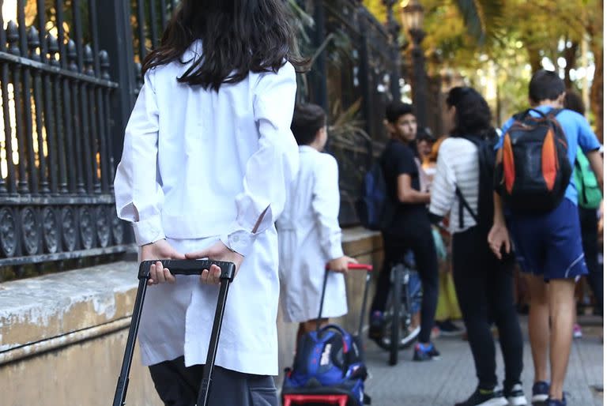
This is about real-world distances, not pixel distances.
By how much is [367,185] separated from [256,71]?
838cm

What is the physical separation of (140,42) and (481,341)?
2.68 m

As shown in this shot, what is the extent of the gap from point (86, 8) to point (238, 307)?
4.27m

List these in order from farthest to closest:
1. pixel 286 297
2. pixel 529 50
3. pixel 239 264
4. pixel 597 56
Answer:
pixel 529 50 → pixel 597 56 → pixel 286 297 → pixel 239 264

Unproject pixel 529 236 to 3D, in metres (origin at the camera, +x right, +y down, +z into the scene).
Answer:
(1.24, 0.18, 8.47)

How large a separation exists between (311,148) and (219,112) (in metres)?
4.30

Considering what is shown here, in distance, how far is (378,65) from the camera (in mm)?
17950

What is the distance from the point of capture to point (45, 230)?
21.1 feet

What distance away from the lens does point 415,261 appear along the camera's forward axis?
12.8m

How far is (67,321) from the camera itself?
18.7ft

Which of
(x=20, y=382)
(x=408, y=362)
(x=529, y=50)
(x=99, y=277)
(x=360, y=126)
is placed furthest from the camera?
(x=529, y=50)

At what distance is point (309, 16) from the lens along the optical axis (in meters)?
11.6

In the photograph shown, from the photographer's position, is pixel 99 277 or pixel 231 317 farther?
pixel 99 277

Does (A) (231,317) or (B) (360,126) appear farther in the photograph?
(B) (360,126)

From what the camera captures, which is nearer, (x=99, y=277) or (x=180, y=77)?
(x=180, y=77)

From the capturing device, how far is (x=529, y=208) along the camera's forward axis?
8347 millimetres

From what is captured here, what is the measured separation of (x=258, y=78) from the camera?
4473 mm

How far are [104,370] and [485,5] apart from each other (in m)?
17.0

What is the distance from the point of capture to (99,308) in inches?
241

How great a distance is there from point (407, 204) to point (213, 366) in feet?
27.8

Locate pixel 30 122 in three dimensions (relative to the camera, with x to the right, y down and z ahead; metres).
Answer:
(-1.14, -0.33, 6.46)

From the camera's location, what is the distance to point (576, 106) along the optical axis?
12.4 meters

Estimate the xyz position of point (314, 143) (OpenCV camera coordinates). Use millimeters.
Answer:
(61, -342, 8856)
